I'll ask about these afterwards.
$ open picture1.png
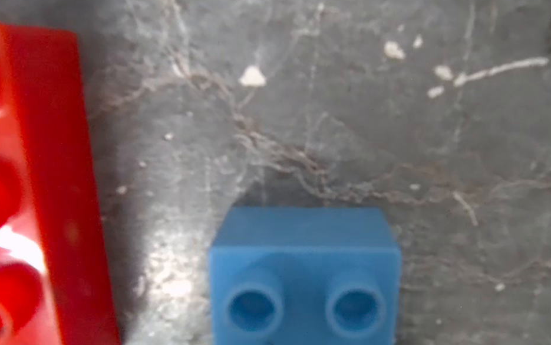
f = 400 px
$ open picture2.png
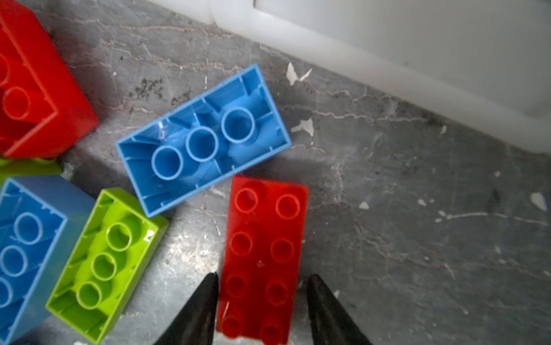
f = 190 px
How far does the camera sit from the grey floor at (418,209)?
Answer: 0.092m
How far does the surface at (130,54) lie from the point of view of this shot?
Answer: 0.100m
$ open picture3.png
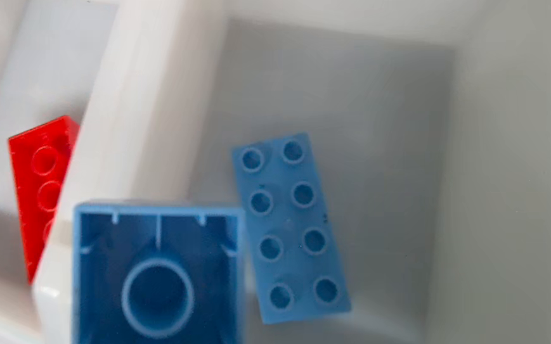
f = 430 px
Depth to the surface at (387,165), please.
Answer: 0.197m
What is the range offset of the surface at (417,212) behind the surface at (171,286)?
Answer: 0.116m
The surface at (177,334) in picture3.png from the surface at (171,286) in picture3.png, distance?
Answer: 0.008m
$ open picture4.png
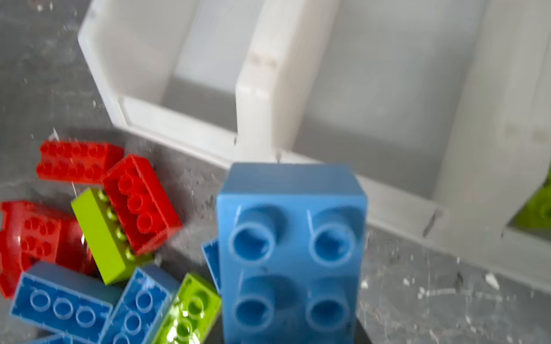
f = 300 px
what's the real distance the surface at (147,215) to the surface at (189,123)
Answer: 0.076m
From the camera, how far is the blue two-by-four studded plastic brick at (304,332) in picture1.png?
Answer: 0.064m
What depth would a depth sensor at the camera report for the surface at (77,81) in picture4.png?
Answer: 0.284m
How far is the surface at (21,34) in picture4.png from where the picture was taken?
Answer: 0.310m
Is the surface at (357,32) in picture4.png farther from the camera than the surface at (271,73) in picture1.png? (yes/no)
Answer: Yes
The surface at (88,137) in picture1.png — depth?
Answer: 0.081m
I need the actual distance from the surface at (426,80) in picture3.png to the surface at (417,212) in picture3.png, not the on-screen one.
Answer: 0.053m
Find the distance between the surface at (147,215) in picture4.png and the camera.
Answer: 0.227m
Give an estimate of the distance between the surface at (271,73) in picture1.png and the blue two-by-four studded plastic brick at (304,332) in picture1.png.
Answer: 0.044m
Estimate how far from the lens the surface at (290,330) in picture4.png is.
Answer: 0.073m
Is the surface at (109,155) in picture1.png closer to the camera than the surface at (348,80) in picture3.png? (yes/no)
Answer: Yes
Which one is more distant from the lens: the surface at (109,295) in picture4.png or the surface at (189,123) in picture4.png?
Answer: The surface at (109,295) in picture4.png
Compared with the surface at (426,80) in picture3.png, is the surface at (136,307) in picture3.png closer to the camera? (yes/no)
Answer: Yes
